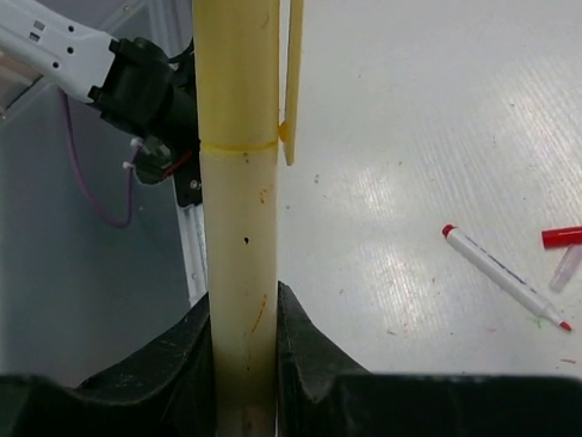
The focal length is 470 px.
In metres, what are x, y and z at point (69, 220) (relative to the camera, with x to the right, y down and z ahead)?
(-0.323, 0.003, 0.667)

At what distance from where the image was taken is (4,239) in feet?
2.482

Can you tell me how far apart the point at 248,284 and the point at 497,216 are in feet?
1.073

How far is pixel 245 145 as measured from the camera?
0.081 m

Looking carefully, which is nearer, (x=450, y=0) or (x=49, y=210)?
(x=450, y=0)

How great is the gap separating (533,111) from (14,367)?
2.357 feet

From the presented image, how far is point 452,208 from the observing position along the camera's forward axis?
0.391 m

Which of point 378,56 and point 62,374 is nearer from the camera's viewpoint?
point 378,56

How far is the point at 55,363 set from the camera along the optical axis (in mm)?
606

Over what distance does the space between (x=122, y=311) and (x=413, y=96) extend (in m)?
0.409

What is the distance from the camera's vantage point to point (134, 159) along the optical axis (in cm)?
60.8

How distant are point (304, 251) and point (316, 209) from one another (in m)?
0.042

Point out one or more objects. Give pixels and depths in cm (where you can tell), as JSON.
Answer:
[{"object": "small clear cap", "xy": [568, 266]}, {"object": "red cap", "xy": [568, 237], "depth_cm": 33.8}, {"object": "yellow pen", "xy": [241, 215], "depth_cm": 8.6}, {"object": "yellow cap", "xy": [237, 59], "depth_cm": 7.6}]

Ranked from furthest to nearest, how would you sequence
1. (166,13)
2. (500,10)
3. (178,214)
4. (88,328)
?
1. (166,13)
2. (88,328)
3. (178,214)
4. (500,10)

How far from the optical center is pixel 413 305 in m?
0.387

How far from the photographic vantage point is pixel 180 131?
1.721 ft

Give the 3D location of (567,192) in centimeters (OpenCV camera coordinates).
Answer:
(20.1, -1.8, 35.1)

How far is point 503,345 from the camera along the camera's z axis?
1.133ft
